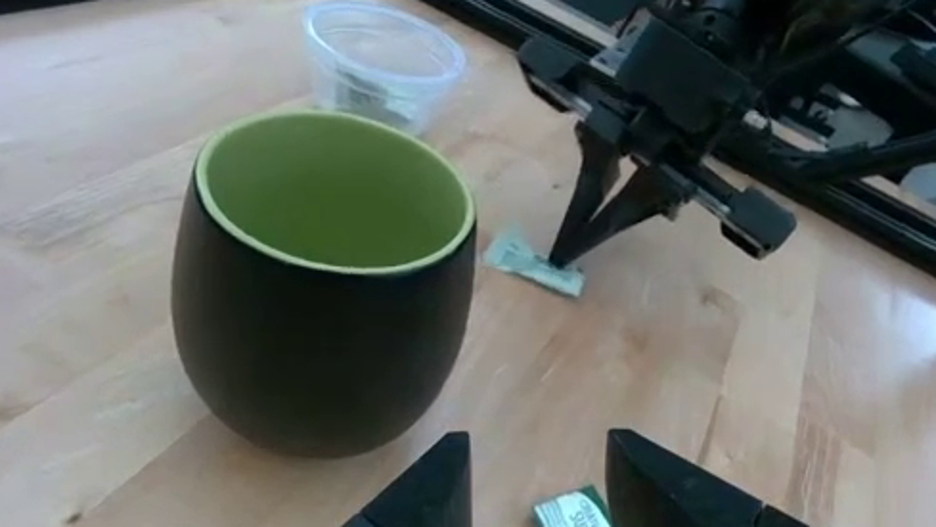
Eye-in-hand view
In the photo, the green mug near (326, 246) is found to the left of the gripper.
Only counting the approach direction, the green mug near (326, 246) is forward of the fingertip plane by 141 mm.
